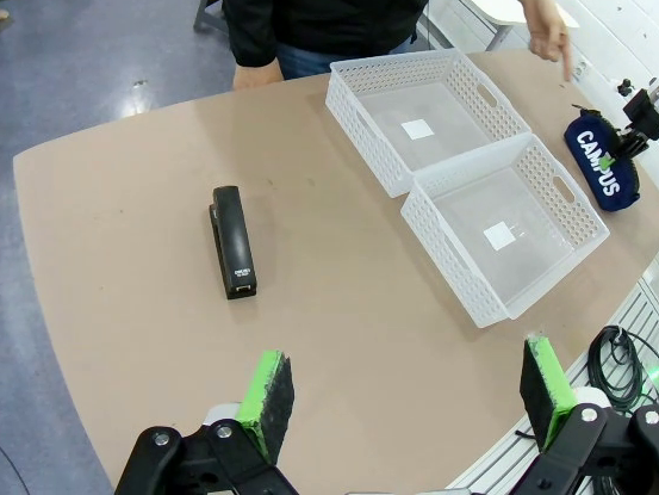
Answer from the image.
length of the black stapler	121 mm
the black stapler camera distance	421 mm
